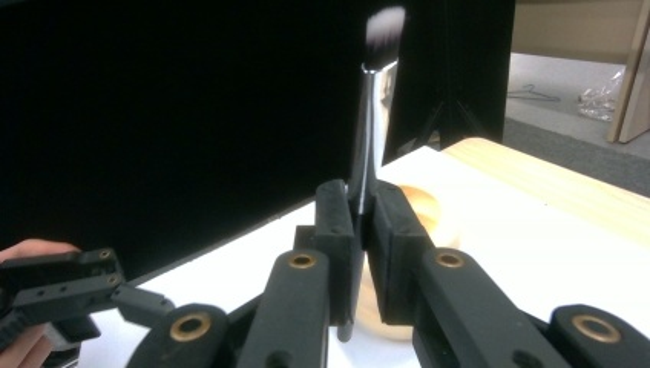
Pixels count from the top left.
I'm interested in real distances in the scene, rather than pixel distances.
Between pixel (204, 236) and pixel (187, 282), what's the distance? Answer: 79.8cm
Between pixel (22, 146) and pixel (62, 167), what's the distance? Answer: 9.0cm
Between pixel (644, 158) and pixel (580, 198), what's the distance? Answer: 144.7cm
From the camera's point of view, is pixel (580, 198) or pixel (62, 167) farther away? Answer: pixel (62, 167)
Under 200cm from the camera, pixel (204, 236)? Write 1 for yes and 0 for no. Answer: 1
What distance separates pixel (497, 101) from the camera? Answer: 134.5cm
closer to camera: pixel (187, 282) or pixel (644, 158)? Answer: pixel (187, 282)
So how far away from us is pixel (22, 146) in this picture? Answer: 79.5cm
